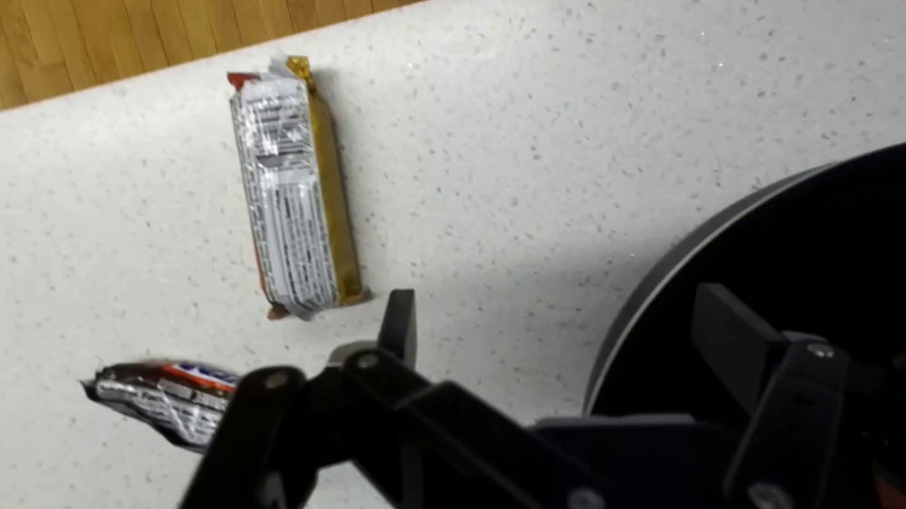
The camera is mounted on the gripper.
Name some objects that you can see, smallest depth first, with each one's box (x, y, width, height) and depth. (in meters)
- black pot: [585, 144, 321, 280], 0.233 m
- brown candy bar wrapper: [228, 57, 139, 262], 0.234 m
- brown candy bar wrapper: [82, 361, 158, 91], 0.260 m

